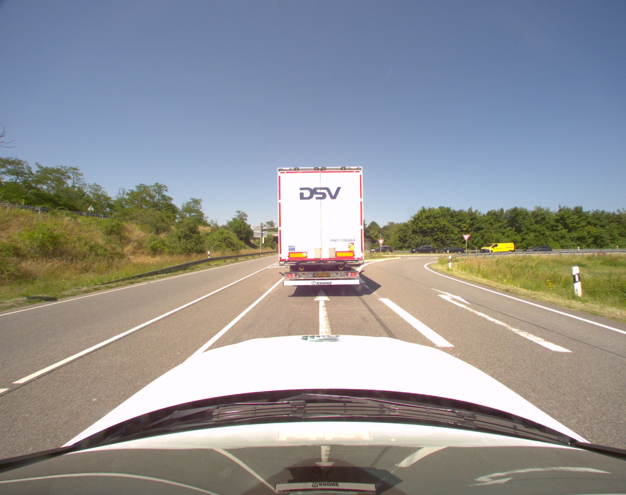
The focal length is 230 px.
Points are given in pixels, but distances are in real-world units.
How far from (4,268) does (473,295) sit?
61.4ft

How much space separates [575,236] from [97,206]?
93.7 metres

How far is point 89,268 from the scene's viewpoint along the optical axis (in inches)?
558

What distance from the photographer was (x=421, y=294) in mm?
7554

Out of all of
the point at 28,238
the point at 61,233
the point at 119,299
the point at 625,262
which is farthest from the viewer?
the point at 625,262

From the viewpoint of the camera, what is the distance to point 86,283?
10.8 metres

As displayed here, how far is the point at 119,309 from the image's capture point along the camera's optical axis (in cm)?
611

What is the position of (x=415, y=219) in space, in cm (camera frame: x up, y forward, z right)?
(599, 5276, 2210)

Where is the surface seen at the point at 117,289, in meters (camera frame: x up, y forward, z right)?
(-1.69, 9.19, -7.82)

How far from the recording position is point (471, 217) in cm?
5169

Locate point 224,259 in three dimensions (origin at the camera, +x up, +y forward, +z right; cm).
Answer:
(-138, 2363, -943)

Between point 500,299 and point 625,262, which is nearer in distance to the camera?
point 500,299

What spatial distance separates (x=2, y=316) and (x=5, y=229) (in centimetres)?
1357

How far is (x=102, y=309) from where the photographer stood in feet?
20.2

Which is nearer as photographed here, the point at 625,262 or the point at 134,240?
the point at 134,240

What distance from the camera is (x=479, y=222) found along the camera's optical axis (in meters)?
55.1

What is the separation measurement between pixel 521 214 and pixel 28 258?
7348 cm

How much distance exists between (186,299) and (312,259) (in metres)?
3.97

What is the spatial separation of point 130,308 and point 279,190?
17.1ft

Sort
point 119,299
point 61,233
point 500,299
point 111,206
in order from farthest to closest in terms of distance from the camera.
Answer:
1. point 111,206
2. point 61,233
3. point 119,299
4. point 500,299

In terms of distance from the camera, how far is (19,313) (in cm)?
594

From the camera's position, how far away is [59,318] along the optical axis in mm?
5358
